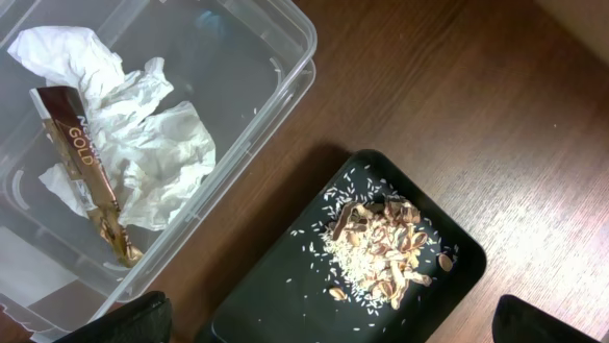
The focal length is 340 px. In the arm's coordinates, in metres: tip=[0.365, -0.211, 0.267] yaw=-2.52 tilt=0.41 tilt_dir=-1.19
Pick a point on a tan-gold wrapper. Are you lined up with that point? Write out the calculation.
Tan-gold wrapper: pixel (56, 99)
Where the gripper would land: (305, 212)
Offset right in the image ≈ -0.208 m
Offset up in the image ≈ 0.100 m
Image right, in the arm's axes = (cos(yaw), sin(yaw)) = (cos(-2.52), sin(-2.52)) = (-0.813, -0.582)
Image up, in the arm's axes = (-sin(yaw), cos(yaw)) = (0.582, -0.813)
Move = offset right × image right + offset up × image up = -0.208 × (-0.813, -0.582) + 0.100 × (0.582, -0.813) = (0.227, 0.040) m
Target = tip + move = (0.365, -0.211) + (0.227, 0.040) = (0.592, -0.171) m
Distance to move = √(0.227² + 0.040²) = 0.230 m
Lined up (within 0.02 m)? 0.230 ≥ 0.02, so no
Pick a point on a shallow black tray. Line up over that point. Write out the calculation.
Shallow black tray: pixel (257, 339)
Where the gripper would land: (305, 212)
Offset right in the image ≈ -0.052 m
Offset up in the image ≈ -0.141 m
Image right, in the arm's axes = (cos(yaw), sin(yaw)) = (cos(-2.52), sin(-2.52)) = (-0.813, -0.582)
Image up, in the arm's axes = (-sin(yaw), cos(yaw)) = (0.582, -0.813)
Move = offset right × image right + offset up × image up = -0.052 × (-0.813, -0.582) + (-0.141) × (0.582, -0.813) = (-0.040, 0.145) m
Target = tip + move = (0.365, -0.211) + (-0.040, 0.145) = (0.325, -0.066) m
Distance to move = √((-0.040)² + 0.145²) = 0.150 m
Lined up before moving (within 0.02 m)? 0.150 ≥ 0.02, so no
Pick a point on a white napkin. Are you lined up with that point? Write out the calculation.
White napkin: pixel (156, 149)
Where the gripper would land: (305, 212)
Offset right in the image ≈ -0.145 m
Offset up in the image ≈ 0.062 m
Image right, in the arm's axes = (cos(yaw), sin(yaw)) = (cos(-2.52), sin(-2.52)) = (-0.813, -0.582)
Image up, in the arm's axes = (-sin(yaw), cos(yaw)) = (0.582, -0.813)
Move = offset right × image right + offset up × image up = -0.145 × (-0.813, -0.582) + 0.062 × (0.582, -0.813) = (0.154, 0.034) m
Target = tip + move = (0.365, -0.211) + (0.154, 0.034) = (0.519, -0.177) m
Distance to move = √(0.154² + 0.034²) = 0.158 m
Lined up (within 0.02 m)? 0.158 ≥ 0.02, so no
